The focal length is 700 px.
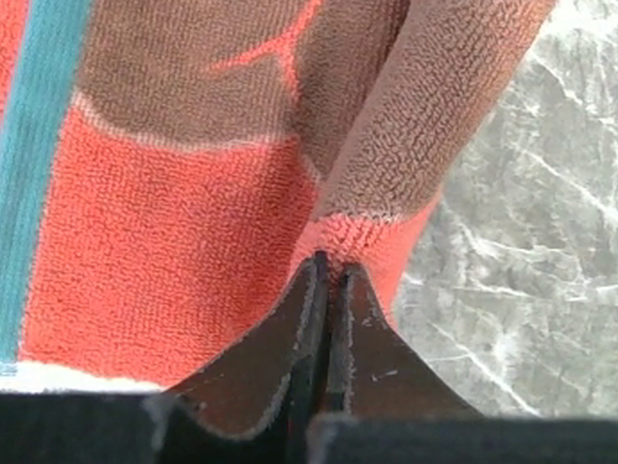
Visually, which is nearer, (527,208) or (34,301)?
(34,301)

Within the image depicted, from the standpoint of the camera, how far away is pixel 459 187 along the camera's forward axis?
0.219 meters

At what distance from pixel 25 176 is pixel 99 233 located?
0.024 meters

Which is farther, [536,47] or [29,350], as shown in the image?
[536,47]

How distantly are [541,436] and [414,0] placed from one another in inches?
6.02

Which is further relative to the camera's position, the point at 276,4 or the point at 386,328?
the point at 276,4

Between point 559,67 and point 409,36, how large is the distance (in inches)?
3.38

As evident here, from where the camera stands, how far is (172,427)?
0.040m

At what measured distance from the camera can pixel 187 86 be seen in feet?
0.606

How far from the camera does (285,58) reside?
0.186 metres

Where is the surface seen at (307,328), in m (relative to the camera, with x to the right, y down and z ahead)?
(0.000, 0.014, 0.106)

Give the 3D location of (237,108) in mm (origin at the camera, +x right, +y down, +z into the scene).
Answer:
(-19, -33, 186)

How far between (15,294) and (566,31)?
0.598 feet

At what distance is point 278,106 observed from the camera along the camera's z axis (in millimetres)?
186

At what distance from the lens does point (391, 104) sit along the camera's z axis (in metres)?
0.151

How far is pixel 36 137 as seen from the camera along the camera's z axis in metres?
0.186

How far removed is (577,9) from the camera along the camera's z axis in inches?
8.66

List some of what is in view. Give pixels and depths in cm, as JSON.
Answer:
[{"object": "towel", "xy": [192, 174], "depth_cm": 18.7}]
